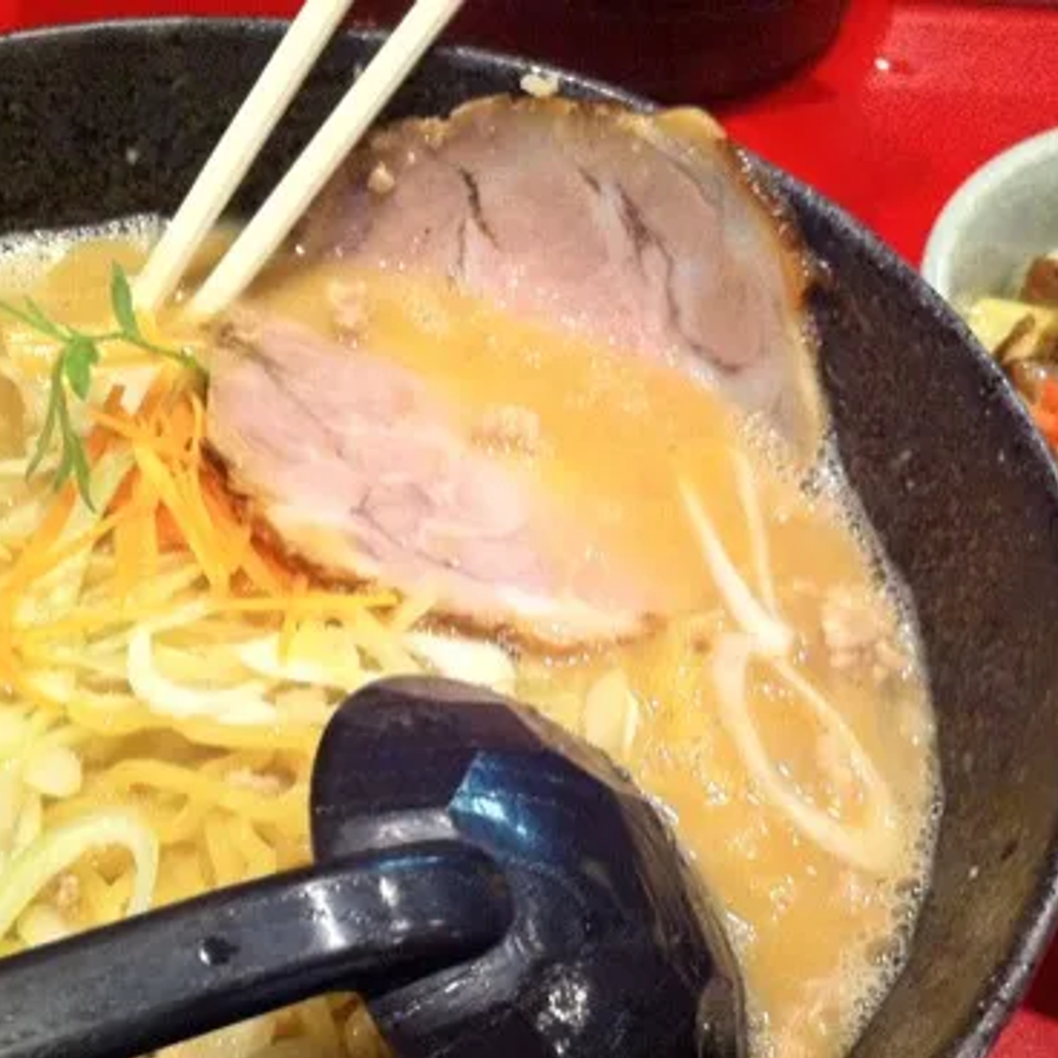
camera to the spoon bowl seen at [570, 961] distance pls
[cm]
32.8 centimetres.
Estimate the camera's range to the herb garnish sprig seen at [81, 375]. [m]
0.394 metres.
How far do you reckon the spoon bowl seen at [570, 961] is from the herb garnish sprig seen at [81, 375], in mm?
132 millimetres.
